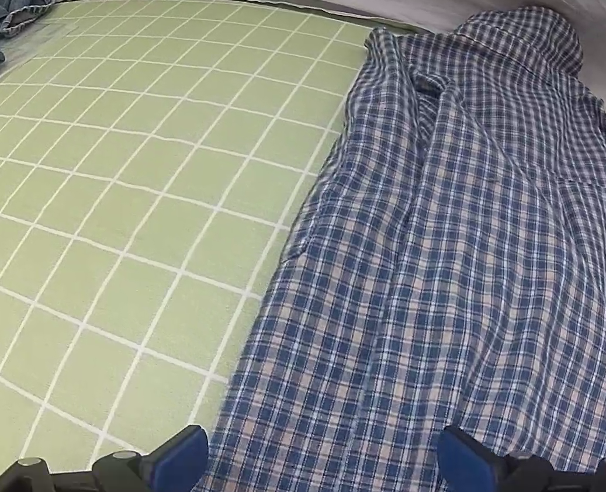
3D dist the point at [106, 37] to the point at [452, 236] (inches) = 16.4
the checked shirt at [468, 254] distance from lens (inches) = 8.2
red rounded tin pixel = not in frame
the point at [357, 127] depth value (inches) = 10.5
